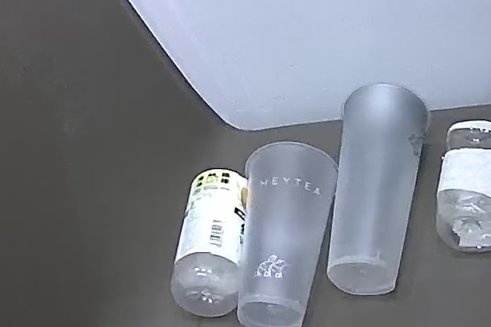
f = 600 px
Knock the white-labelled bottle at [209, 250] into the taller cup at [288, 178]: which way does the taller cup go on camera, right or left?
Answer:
Right.
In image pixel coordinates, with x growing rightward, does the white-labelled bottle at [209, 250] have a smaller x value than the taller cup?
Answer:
Yes.
